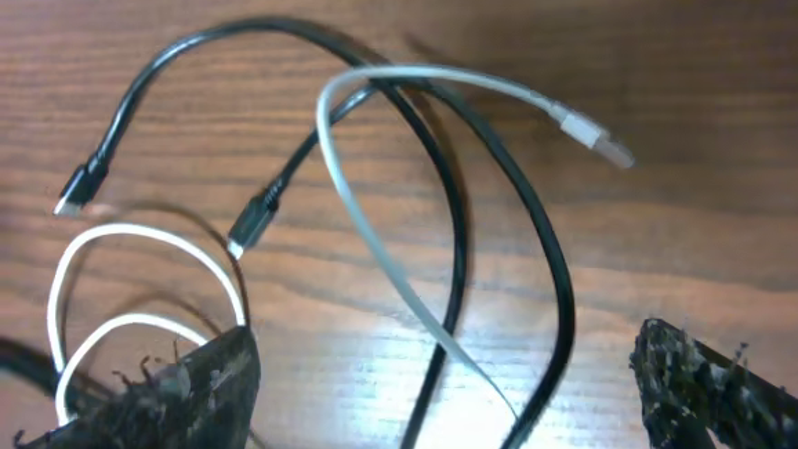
**What is the distance that the fingertips are from the small plug seen at (84, 184)? A rough figure will do.**
The small plug seen at (84, 184) sits 20 cm from the gripper's fingertips.

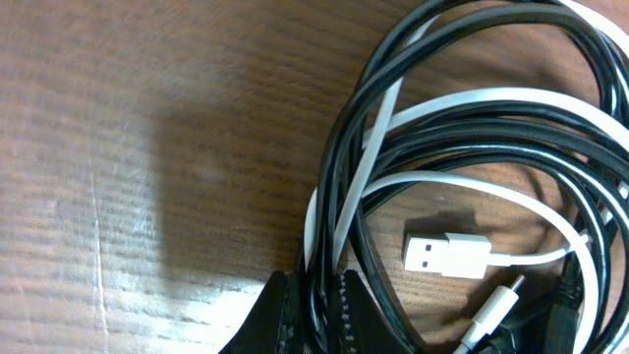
**What is the distance that the fingertips are from the white USB plug seen at (448, 254)? A rough figure will do.**
The white USB plug seen at (448, 254) sits 5 cm from the gripper's fingertips.

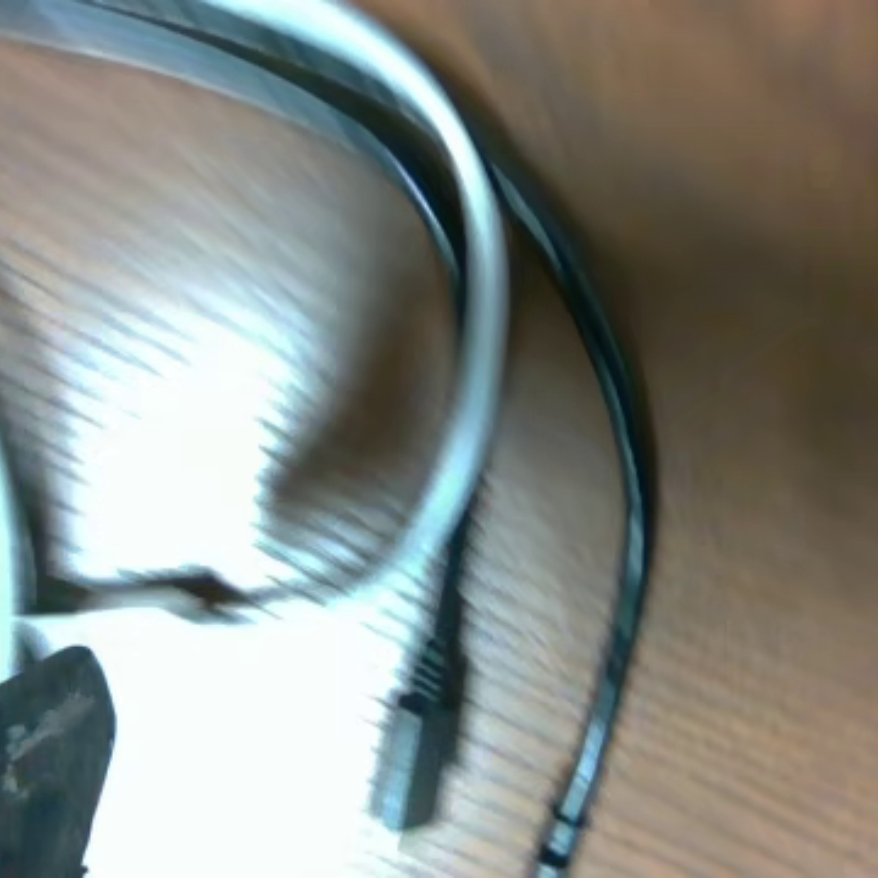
**What is the distance that the fingertips are from the black plug seen at (420, 747)? A rough figure will do.**
The black plug seen at (420, 747) sits 4 cm from the gripper's fingertips.

